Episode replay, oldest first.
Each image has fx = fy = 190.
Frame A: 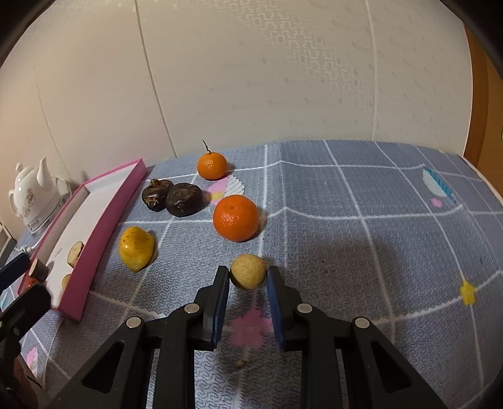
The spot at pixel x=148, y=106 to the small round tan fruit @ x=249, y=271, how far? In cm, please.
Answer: 35
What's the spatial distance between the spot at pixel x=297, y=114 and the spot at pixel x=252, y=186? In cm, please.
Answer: 17
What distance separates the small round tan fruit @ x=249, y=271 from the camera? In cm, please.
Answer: 11
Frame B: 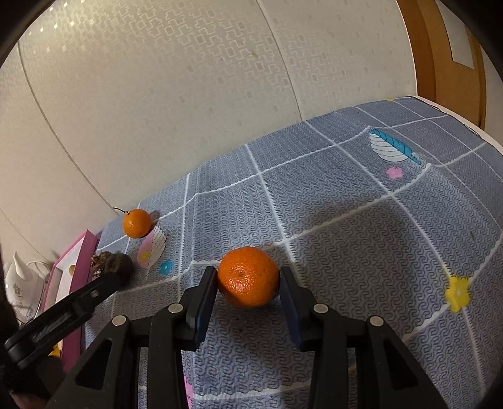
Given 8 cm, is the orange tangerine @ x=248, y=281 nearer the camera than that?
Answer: no
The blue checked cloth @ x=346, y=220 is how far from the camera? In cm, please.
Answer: 14
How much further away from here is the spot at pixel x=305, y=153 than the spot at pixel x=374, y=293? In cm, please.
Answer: 12
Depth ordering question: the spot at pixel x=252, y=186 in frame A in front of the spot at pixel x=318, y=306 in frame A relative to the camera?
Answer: no
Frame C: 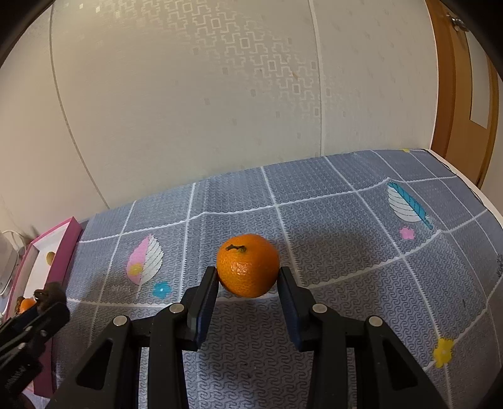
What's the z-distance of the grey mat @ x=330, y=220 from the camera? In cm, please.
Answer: 19
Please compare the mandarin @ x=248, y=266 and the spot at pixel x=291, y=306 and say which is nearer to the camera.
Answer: spot at pixel x=291, y=306
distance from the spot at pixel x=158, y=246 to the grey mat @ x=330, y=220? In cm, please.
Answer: 18
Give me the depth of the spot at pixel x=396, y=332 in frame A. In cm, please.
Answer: 8
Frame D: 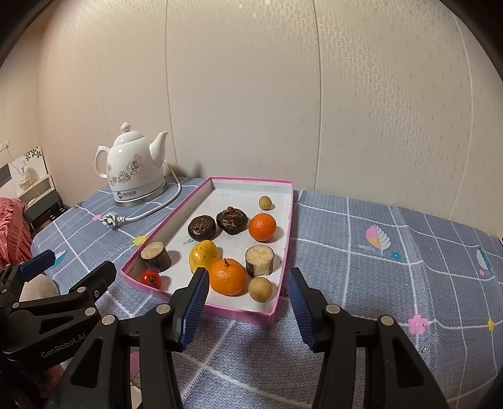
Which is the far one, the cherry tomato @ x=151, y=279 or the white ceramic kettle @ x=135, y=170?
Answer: white ceramic kettle
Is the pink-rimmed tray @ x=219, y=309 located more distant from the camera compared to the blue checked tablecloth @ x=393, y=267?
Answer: no
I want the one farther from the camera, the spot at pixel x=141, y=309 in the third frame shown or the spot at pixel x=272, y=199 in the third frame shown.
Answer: spot at pixel x=272, y=199 in the third frame shown
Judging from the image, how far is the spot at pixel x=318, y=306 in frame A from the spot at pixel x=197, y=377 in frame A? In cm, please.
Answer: 9
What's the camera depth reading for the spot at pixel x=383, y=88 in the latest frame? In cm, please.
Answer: 24
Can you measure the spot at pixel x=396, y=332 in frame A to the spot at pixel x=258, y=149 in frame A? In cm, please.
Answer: 31
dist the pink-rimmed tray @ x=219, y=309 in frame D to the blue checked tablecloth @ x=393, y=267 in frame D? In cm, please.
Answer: 24
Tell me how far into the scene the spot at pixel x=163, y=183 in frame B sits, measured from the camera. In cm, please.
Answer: 31
